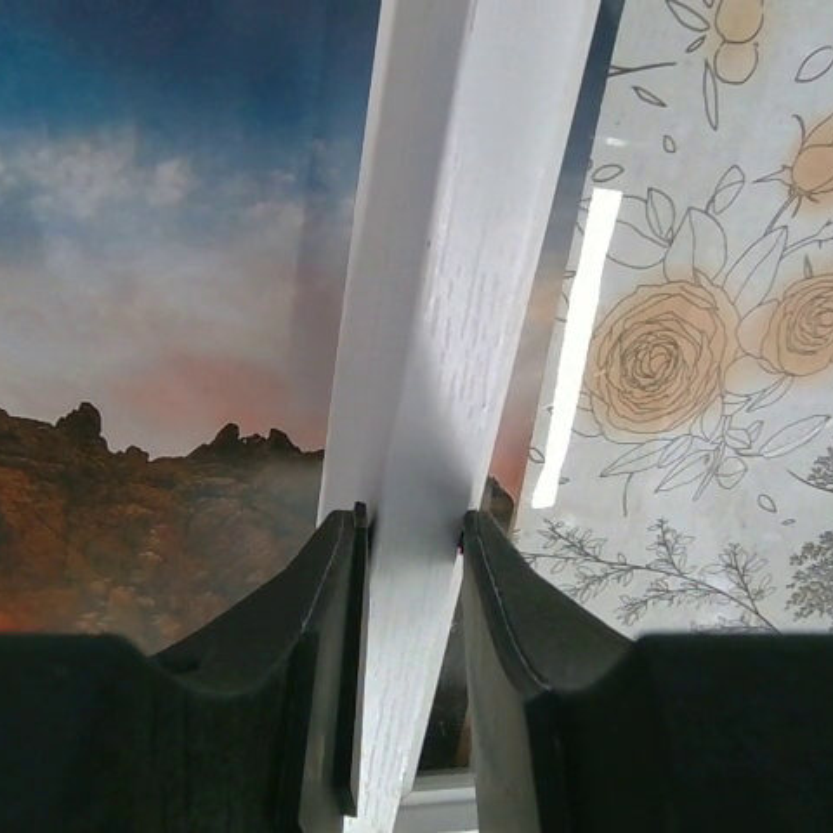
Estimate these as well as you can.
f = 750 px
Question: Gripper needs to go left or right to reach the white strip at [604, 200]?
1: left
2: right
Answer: 2: right

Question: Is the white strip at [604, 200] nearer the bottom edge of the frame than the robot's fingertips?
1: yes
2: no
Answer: 2: no

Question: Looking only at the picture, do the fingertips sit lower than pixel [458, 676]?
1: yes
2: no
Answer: 2: no

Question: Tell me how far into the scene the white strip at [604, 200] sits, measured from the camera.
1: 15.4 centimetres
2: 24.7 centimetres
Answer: 1: 15.4 centimetres

